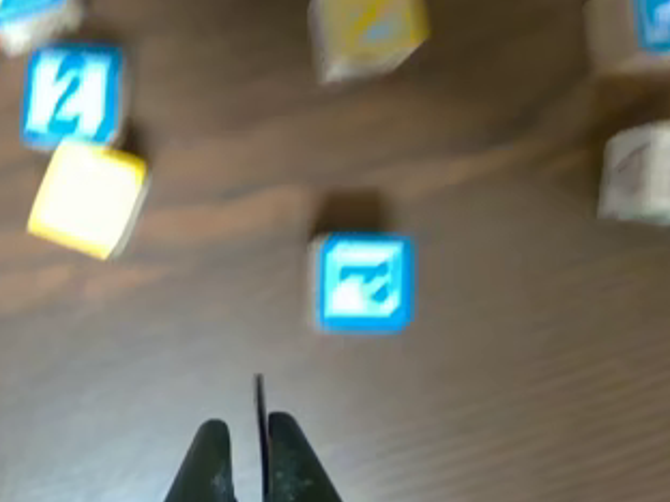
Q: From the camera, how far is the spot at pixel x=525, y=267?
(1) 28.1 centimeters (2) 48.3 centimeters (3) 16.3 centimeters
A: 1
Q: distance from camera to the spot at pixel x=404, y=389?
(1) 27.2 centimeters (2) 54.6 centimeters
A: 1
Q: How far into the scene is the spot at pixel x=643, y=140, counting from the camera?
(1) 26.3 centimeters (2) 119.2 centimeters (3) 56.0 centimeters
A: 1
